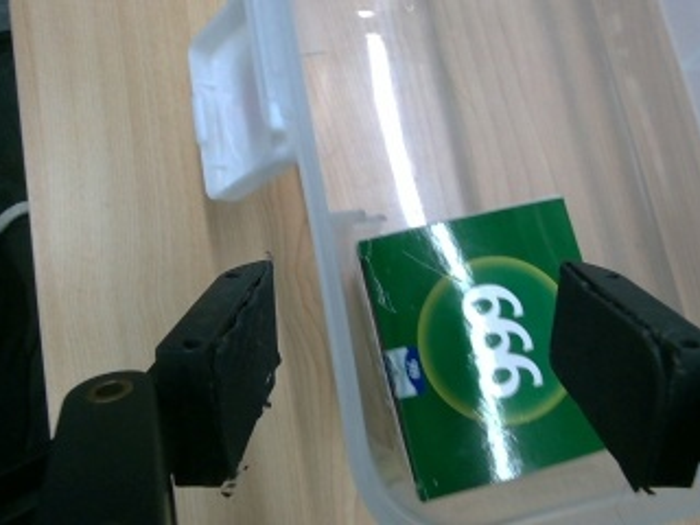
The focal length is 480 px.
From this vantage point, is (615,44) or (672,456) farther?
(615,44)

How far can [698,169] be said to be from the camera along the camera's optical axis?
0.25 metres

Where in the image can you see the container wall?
(322, 272)

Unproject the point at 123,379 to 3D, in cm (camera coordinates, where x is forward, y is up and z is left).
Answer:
(6.9, -1.7, 3.2)

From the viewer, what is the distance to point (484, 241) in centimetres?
15.8

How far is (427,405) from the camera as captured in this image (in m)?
0.15

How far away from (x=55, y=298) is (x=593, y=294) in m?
0.23

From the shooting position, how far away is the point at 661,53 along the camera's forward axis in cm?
26.5

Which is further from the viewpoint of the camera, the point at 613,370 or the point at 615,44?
the point at 615,44

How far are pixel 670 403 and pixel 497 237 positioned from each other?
0.10 metres

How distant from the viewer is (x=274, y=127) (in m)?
0.15

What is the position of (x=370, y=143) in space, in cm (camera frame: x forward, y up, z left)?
(24.8, 6.2, -1.1)

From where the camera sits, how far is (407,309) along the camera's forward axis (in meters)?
0.15

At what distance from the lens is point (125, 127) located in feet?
0.80

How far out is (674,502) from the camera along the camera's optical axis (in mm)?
218

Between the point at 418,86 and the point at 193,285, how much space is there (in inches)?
6.14

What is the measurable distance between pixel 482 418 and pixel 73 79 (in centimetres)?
25.2

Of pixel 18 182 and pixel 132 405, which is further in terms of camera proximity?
pixel 18 182

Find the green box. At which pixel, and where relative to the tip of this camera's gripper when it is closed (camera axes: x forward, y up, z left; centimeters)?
(471,351), offset (4.0, -2.2, -2.4)
